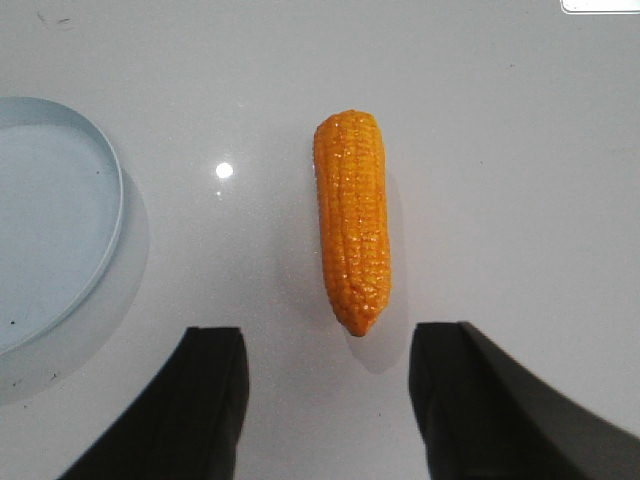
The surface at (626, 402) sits 266 millimeters from the camera.
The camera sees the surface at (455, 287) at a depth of 296 millimeters.
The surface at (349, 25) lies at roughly 381 millimeters from the camera.
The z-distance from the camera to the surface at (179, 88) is 366 millimeters.
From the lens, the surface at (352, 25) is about 381 millimeters away.
